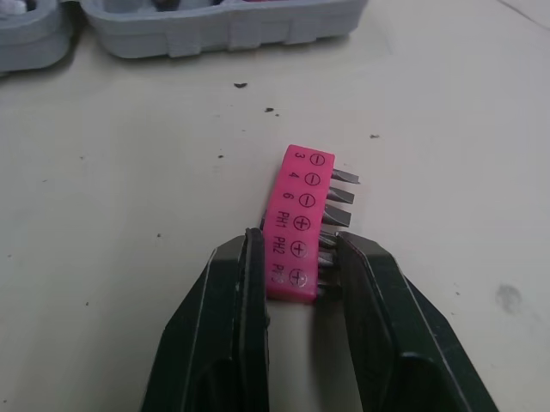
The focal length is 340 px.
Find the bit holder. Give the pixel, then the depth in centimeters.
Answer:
(301, 202), 10.0 centimeters

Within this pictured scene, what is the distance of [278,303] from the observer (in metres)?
0.10

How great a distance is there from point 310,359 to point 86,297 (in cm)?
6.3

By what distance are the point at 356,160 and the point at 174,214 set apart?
6.6 cm

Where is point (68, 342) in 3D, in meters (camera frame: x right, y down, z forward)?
(-0.053, 0.034, 0.085)

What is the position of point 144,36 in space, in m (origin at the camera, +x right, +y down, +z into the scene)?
(-0.049, -0.065, 0.125)

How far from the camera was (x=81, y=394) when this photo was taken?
0.262 ft

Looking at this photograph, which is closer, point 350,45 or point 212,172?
point 212,172

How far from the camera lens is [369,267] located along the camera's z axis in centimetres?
7.3

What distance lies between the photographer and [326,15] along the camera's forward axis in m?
0.14

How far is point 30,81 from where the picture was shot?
132 millimetres

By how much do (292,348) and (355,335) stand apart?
0.065 feet

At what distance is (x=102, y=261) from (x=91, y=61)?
92 mm

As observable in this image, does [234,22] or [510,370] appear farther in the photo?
[234,22]

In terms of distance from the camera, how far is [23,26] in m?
0.11

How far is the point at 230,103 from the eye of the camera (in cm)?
13.4

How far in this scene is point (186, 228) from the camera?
10.5cm

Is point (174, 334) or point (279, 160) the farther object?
point (279, 160)
